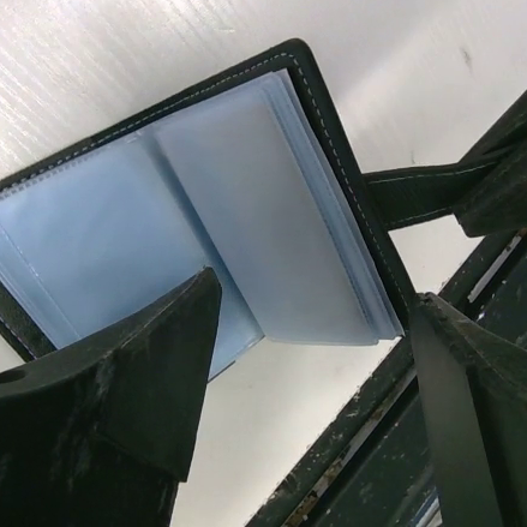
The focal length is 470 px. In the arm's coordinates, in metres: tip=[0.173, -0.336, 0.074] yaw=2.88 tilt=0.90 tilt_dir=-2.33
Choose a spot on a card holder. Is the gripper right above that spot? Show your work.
Card holder: at (221, 179)
Where the gripper would land: (292, 295)
Gap right in the image ~ -0.021 m
Gap up in the image ~ 0.039 m
Image right, in the arm's axes = (cos(yaw), sin(yaw)) = (cos(2.88), sin(2.88)) = (-0.966, 0.259)
Image up, in the arm's axes = (-sin(yaw), cos(yaw)) = (-0.259, -0.966)
Move = gap right * image right + gap up * image up = -0.021 * (-0.966, 0.259) + 0.039 * (-0.259, -0.966) = (0.010, -0.043) m
Target = tip + move = (0.173, -0.336) + (0.010, -0.043) = (0.183, -0.379) m
Distance to move = sqrt(0.010**2 + (-0.043)**2) = 0.044 m
Lined up (within 0.02 m)? 0.044 >= 0.02, so no
